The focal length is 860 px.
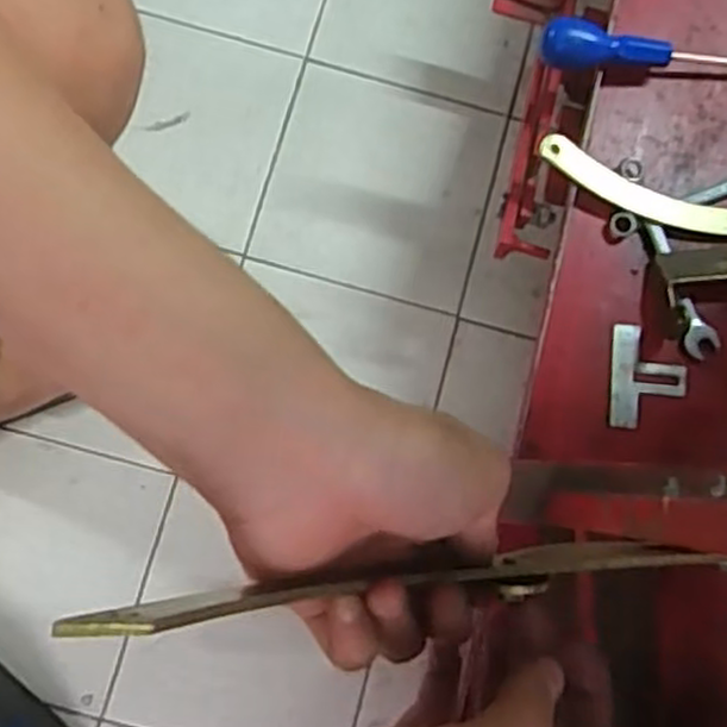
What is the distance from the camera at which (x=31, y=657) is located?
0.72m

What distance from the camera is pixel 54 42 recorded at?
0.928 feet

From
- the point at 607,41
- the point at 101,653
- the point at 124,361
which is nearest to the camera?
the point at 124,361

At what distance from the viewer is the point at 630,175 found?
593 mm

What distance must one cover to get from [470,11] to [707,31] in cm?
24.9

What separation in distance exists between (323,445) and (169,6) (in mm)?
672

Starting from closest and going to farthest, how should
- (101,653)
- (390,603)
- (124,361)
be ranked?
(124,361)
(390,603)
(101,653)

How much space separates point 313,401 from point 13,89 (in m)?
0.12

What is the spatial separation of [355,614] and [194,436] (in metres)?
0.08

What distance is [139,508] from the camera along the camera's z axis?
2.409 ft

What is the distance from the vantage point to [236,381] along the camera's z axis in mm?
243

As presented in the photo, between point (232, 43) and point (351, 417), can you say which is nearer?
point (351, 417)

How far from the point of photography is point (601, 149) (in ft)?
1.98

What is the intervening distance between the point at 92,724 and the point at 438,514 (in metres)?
0.56

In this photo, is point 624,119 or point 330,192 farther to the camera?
point 330,192

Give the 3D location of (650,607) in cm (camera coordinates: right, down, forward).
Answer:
(19.3, 16.3, 59.0)

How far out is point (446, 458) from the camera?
0.843 feet

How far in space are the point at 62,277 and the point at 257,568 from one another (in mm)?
102

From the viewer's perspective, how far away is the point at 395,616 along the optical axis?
11.22 inches

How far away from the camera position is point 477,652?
1.132ft

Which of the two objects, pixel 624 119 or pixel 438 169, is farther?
pixel 438 169

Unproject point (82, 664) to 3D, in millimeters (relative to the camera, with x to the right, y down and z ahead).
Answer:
(-228, 243, 720)

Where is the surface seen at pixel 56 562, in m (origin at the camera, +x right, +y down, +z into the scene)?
(-0.255, 0.164, 0.730)
